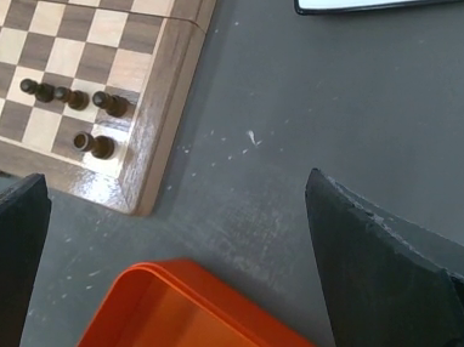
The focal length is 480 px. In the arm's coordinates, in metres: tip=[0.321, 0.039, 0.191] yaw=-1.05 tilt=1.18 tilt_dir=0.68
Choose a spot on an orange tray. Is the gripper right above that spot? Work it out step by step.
Orange tray: at (175, 340)
Going straight down, the gripper lands at: (281, 222)
Offset right in the image ≈ -0.076 m
Offset up in the image ≈ -0.075 m
Image right, in the arm's axes = (cos(yaw), sin(yaw)) = (cos(-1.05), sin(-1.05)) = (0.498, -0.867)
Image up, in the arm's axes = (-sin(yaw), cos(yaw)) = (0.867, 0.498)
Move = offset right * image right + offset up * image up = -0.076 * (0.498, -0.867) + (-0.075) * (0.867, 0.498) = (-0.103, 0.029) m
Goal = tip + move = (0.321, 0.039) + (-0.103, 0.029) = (0.218, 0.068) m
Distance to move = sqrt((-0.103)^2 + 0.029^2) = 0.107 m
Lined up (within 0.02 m)? 0.107 >= 0.02, so no
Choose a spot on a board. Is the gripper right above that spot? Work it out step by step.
Board: at (86, 0)
Going straight down, the gripper lands at: (281, 222)
Offset right in the image ≈ -0.142 m
Offset up in the image ≈ 0.175 m
Image right, in the arm's axes = (cos(yaw), sin(yaw)) = (cos(-1.05), sin(-1.05)) = (0.498, -0.867)
Image up, in the arm's axes = (-sin(yaw), cos(yaw)) = (0.867, 0.498)
Move = offset right * image right + offset up * image up = -0.142 * (0.498, -0.867) + 0.175 * (0.867, 0.498) = (0.081, 0.210) m
Goal = tip + move = (0.321, 0.039) + (0.081, 0.210) = (0.402, 0.249) m
Distance to move = sqrt(0.081^2 + 0.210^2) = 0.225 m
Lined up (within 0.02 m)? 0.225 >= 0.02, so no
